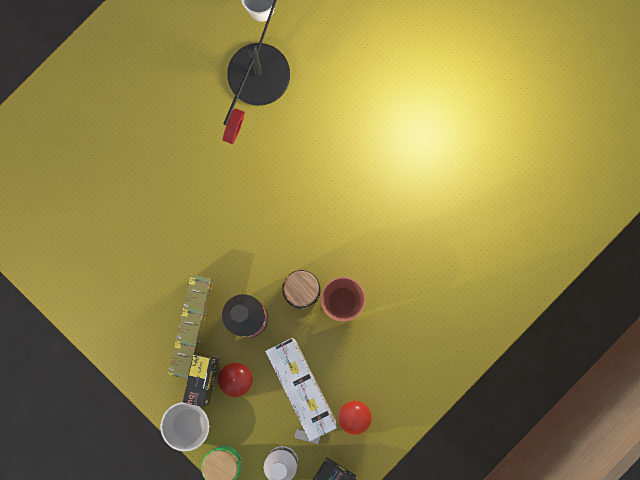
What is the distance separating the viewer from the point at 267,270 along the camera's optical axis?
2.81 m

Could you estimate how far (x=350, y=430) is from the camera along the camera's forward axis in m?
2.74

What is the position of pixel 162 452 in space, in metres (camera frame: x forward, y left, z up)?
(3.606, 0.391, -0.527)

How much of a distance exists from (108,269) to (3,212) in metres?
0.23

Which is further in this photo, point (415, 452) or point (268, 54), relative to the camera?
point (415, 452)

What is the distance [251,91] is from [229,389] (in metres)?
0.58

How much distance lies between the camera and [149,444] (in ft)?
11.84

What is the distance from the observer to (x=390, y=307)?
2805mm

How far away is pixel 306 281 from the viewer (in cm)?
271.4

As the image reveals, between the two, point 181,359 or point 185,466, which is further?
point 185,466

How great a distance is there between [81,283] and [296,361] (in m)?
0.54

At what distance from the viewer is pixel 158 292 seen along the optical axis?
2.81 meters

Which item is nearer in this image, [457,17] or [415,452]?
[457,17]

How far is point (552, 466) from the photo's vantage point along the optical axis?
2.98m

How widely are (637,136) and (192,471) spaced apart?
1.44 m

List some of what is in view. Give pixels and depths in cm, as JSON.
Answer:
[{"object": "jar", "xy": [301, 289], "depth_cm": 271.3}]

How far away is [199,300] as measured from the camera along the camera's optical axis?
272.5cm

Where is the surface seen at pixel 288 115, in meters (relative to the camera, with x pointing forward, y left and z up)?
(2.836, 0.061, 0.243)
